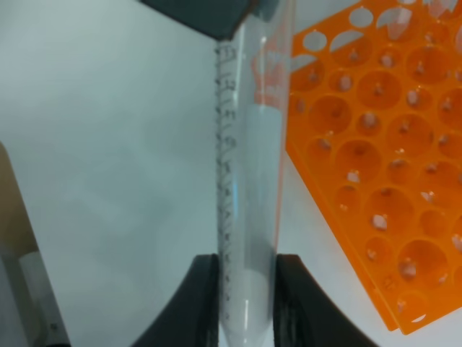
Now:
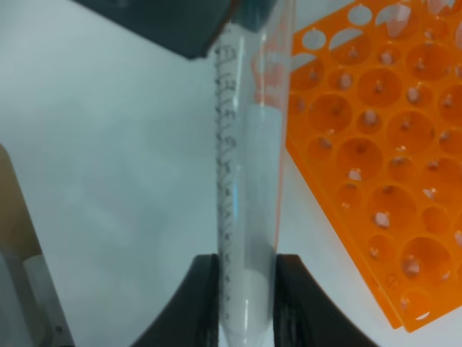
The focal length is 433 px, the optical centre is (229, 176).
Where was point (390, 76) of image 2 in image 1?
[390, 79]
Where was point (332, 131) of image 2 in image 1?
[331, 132]
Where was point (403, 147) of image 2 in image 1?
[402, 150]
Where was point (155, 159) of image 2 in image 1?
[154, 158]
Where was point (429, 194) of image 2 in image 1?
[427, 197]
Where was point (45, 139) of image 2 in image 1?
[43, 135]
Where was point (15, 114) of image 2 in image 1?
[14, 110]
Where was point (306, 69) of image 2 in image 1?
[306, 71]
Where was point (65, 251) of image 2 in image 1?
[61, 248]
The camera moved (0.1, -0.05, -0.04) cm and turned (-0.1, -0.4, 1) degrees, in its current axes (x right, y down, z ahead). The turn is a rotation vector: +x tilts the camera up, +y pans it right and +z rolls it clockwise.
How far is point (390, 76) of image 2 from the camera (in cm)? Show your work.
Same point in image 1: (390, 79)
Lens distortion: small
With the camera's turn undone = (390, 79) rotated by (0.1, 0.4, -1) degrees = (392, 75)
Disparity in x = 392 - 390 = 2 px, too small to triangulate
Depth by eye ≈ 30.7 cm
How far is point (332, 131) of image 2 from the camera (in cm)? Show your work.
Same point in image 1: (331, 132)
Lens distortion: small
With the camera's turn undone = (331, 132) rotated by (0.1, 0.4, -1) degrees = (333, 129)
Disparity in y = 129 - 131 = -2 px, too small to triangulate
Depth by eye ≈ 29.9 cm
